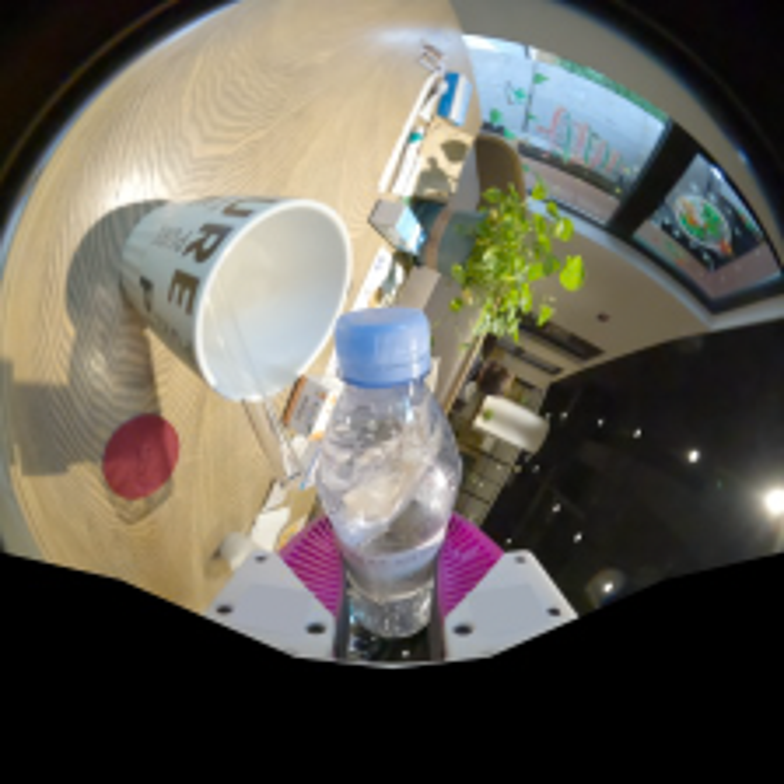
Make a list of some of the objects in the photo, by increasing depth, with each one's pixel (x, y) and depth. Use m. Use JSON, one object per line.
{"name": "white paper cup", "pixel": [250, 292], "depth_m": 0.156}
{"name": "green potted plant", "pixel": [512, 246], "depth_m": 0.417}

